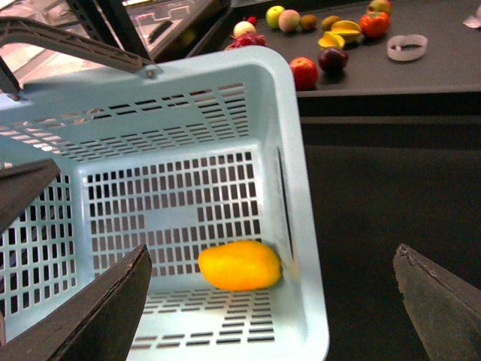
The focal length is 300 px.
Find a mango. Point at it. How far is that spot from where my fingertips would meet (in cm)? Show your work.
Where the fingertips would meet: at (265, 251), depth: about 10.0 cm
Mango: at (239, 265), depth: about 37.4 cm
Forward = object depth - fingertip depth = 37.4 - 10.0 = 27.4 cm
Right of the fingertips: about -1.1 cm
Down from the fingertips: about 7.9 cm
Distance = sqrt(forward^2 + right^2 + down^2) = sqrt(27.4^2 + (-1.1)^2 + 7.9^2) = 28.5 cm
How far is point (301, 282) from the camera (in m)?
0.236
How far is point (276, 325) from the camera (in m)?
0.296
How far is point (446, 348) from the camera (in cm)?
7.7
